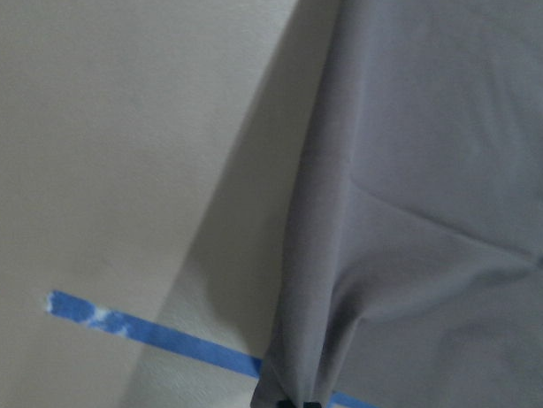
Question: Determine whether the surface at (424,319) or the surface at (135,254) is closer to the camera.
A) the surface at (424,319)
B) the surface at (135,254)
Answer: B

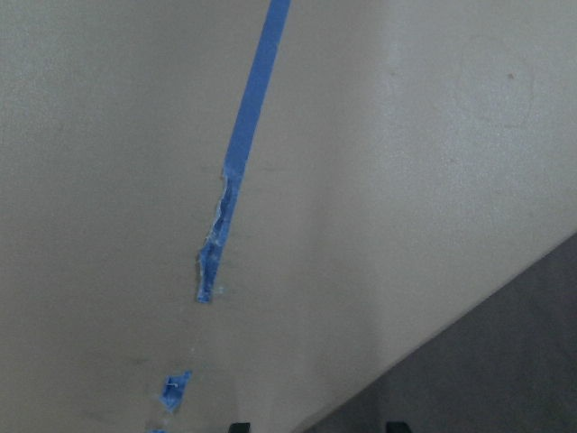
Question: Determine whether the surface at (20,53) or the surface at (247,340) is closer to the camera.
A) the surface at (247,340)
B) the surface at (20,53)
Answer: A

